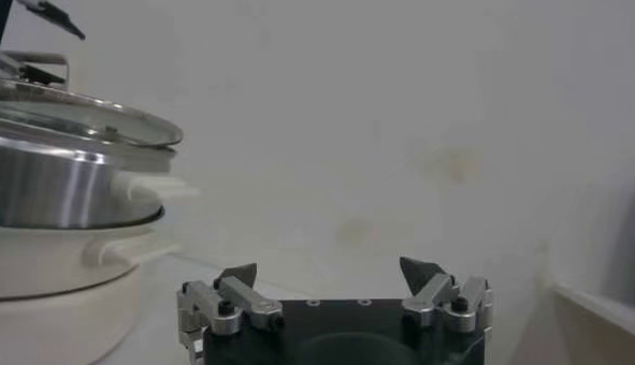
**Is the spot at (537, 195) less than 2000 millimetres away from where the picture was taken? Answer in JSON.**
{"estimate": true}

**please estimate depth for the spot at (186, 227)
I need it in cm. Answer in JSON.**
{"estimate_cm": 69.6}

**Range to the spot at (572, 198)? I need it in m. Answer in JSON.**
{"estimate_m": 0.667}

